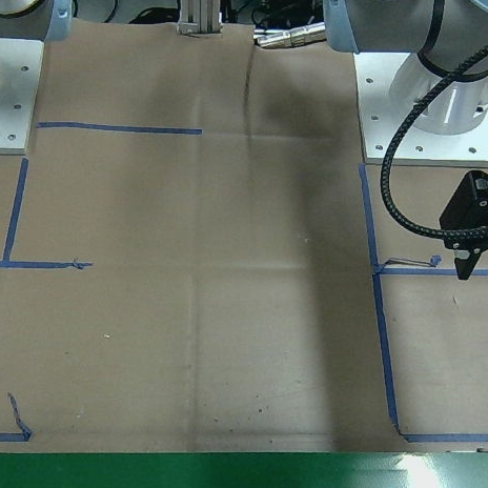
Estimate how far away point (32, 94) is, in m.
1.100
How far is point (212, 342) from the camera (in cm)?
91.7
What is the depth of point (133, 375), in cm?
89.1
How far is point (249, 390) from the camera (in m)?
0.893
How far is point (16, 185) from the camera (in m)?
1.032
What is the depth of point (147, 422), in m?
0.860
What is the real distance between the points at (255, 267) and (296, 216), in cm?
10.6
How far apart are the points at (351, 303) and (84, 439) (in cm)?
37.8
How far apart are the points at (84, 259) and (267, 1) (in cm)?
161.5
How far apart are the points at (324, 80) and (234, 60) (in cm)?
14.6
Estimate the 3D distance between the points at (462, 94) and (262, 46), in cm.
32.9
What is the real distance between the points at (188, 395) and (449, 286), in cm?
38.1
